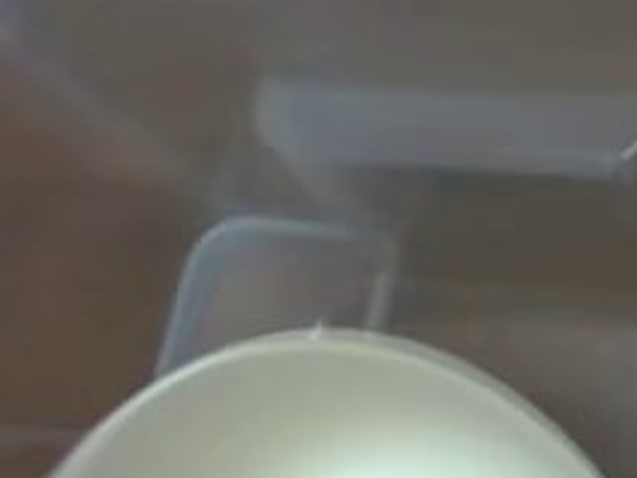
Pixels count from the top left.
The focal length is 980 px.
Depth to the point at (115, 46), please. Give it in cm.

24.3 centimeters

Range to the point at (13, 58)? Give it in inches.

10.3 inches

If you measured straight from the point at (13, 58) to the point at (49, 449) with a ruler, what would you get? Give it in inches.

4.2 inches

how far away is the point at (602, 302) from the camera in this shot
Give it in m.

0.255 meters

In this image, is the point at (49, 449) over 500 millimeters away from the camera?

no

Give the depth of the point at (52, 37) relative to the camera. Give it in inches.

9.9 inches

